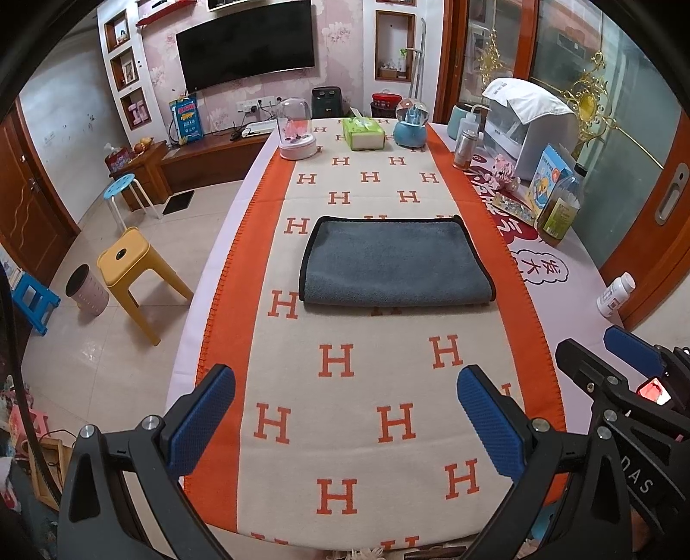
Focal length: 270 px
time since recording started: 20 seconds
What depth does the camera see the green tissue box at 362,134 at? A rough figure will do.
25 inches
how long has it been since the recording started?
it's been 20 seconds since the recording started.
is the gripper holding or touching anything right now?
no, its jaws are open and it isn't holding anything.
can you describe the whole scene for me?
it's a room in a home with a long table covered by a cream and orange cloth with a letter h pattern, and a folded grey cloth lies on it. bottles, a tissue box and ornaments sit toward the far end and right side of the table. there's a tv on the far wall and some stools on the tiled floor to the left.
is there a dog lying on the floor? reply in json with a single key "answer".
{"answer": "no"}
